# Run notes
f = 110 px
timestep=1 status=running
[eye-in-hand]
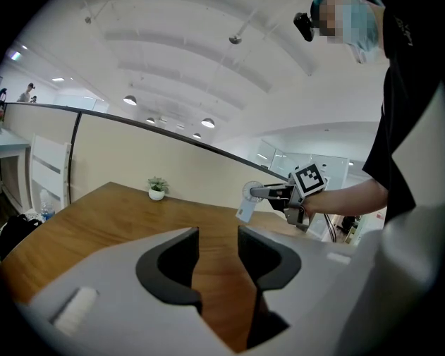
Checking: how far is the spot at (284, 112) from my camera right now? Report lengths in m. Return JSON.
{"result_m": 2.12}
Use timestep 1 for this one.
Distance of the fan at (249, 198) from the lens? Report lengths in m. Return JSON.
{"result_m": 0.30}
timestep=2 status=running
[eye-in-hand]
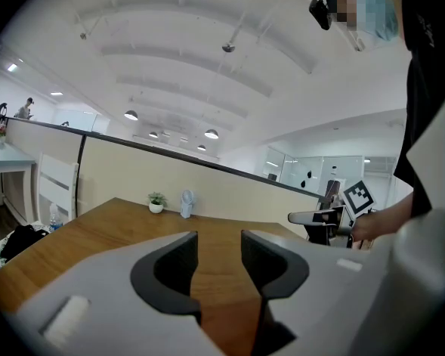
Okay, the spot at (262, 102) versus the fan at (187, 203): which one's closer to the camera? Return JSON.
{"result": "fan at (187, 203)"}
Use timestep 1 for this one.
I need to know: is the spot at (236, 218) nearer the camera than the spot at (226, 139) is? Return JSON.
{"result": true}
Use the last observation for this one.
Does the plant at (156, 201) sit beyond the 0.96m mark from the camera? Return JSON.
{"result": false}
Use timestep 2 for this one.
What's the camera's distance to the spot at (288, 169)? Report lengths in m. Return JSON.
{"result_m": 3.98}
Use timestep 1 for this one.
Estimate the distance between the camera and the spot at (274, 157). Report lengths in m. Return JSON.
{"result_m": 3.95}
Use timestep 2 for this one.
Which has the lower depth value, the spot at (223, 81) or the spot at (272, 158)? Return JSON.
{"result": "spot at (223, 81)"}
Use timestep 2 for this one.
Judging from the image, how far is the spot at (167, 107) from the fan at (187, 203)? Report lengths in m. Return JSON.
{"result_m": 4.89}
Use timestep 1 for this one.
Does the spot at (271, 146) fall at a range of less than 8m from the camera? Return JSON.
{"result": true}
